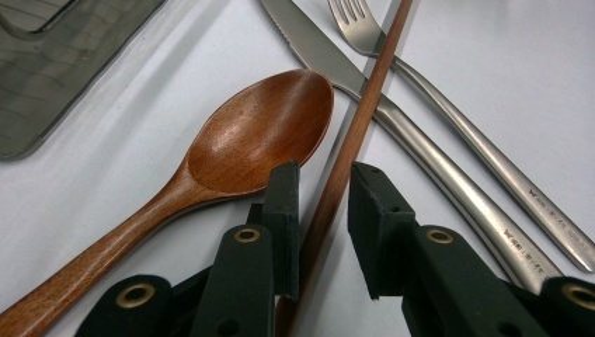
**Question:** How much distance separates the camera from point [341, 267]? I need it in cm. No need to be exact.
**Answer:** 11 cm or so.

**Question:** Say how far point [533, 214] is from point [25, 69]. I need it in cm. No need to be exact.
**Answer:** Approximately 20 cm.

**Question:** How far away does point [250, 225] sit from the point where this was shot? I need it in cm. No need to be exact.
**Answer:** Close to 7 cm.

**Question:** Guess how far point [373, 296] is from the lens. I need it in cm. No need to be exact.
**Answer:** Depth: 8 cm.

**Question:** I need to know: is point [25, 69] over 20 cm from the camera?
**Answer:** no

